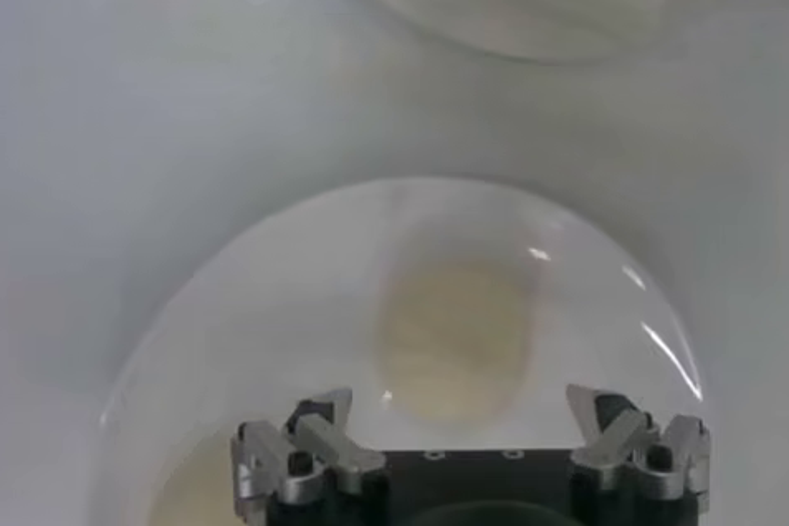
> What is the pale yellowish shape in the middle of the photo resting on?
It is resting on a shiny white round dish.
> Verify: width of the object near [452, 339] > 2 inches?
Yes
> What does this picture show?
A robot gripper is over a shiny white round dish holding pale yellowish rounded shapes, with part of another round dish at the top, all on a light grey surface.
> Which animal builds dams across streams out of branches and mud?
The beaver
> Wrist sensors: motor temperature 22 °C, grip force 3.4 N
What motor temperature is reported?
22 °C
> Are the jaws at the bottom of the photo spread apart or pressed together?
The jaws are spread apart.
